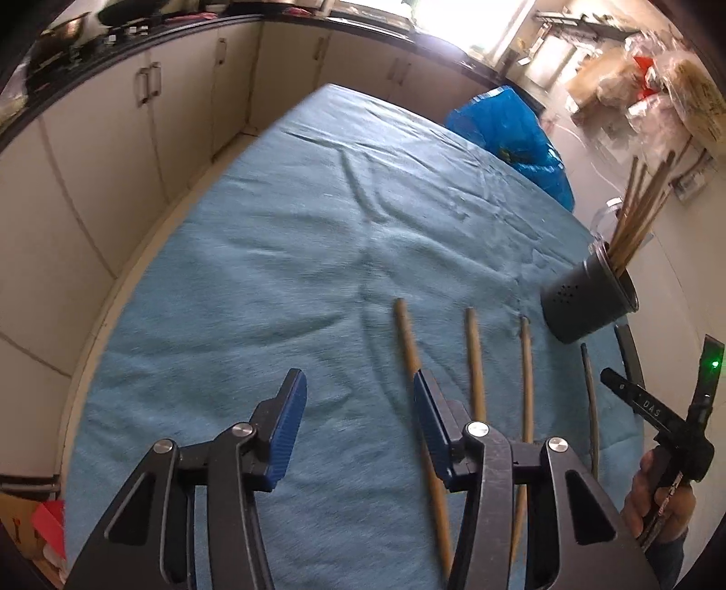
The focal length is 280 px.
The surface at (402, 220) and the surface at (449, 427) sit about 8.1 inches from each other.
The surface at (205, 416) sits 4.9 inches from the camera.
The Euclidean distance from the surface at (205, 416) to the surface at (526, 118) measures 34.7 inches.
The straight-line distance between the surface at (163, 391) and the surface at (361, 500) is 5.0 inches.
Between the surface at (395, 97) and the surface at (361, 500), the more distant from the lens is the surface at (395, 97).
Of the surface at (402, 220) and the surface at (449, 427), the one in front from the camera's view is the surface at (449, 427).
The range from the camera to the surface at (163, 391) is 4.8 inches.
